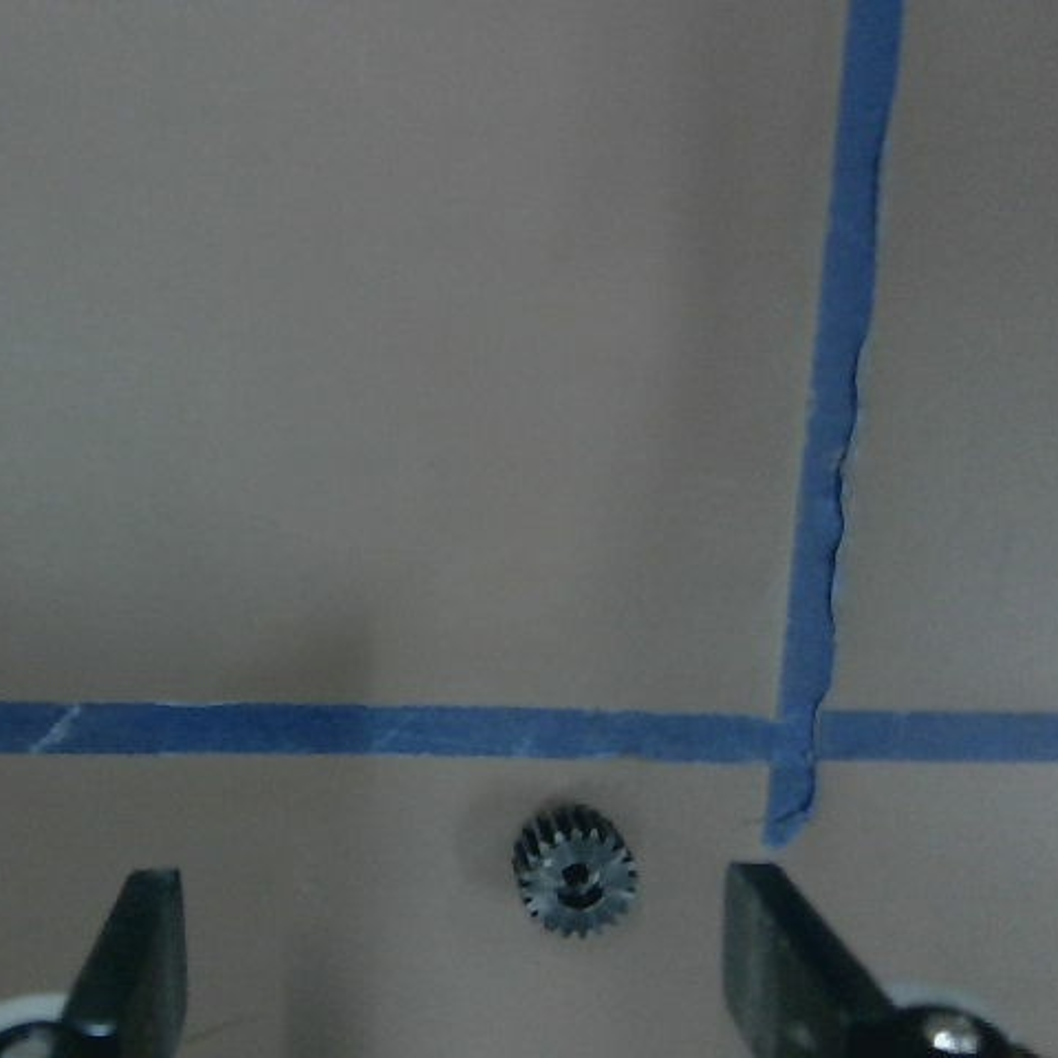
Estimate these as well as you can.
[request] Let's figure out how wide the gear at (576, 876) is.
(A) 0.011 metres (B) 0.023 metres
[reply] (B) 0.023 metres
